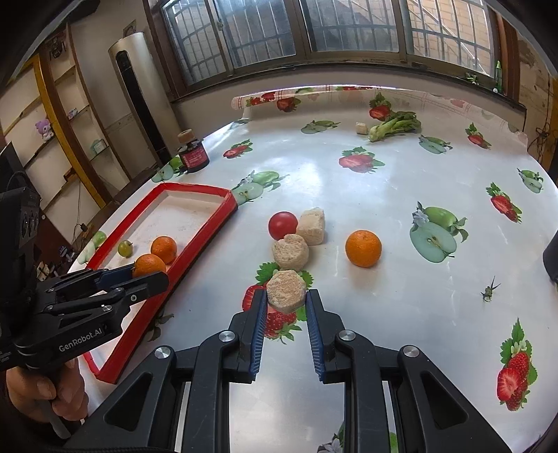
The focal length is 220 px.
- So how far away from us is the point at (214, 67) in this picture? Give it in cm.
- 140 cm
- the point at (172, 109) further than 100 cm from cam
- yes
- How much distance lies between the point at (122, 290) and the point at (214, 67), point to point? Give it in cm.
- 211 cm
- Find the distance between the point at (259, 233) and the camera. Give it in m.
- 0.26 m
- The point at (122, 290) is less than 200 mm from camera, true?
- yes
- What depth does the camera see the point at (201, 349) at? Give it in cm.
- 7 cm
